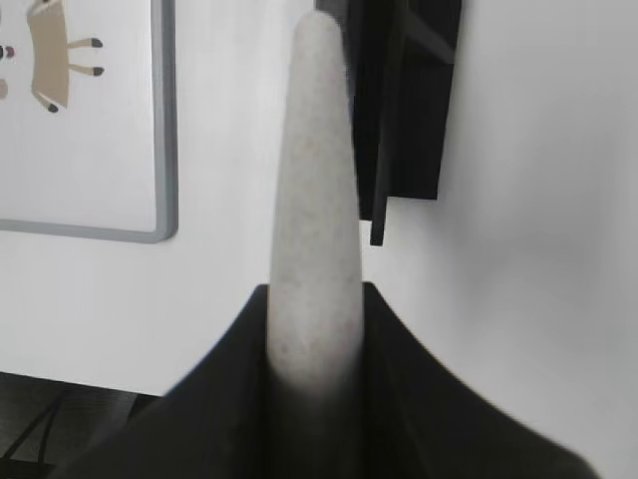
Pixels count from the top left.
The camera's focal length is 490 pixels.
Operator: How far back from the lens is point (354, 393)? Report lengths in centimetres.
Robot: 9.1 cm
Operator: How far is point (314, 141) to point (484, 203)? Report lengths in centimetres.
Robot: 20.8 cm
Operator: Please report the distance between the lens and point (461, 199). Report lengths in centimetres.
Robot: 28.9 cm
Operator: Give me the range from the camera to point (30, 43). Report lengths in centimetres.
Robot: 29.6 cm
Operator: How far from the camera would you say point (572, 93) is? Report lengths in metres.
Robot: 0.267 m
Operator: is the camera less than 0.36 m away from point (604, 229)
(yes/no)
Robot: yes
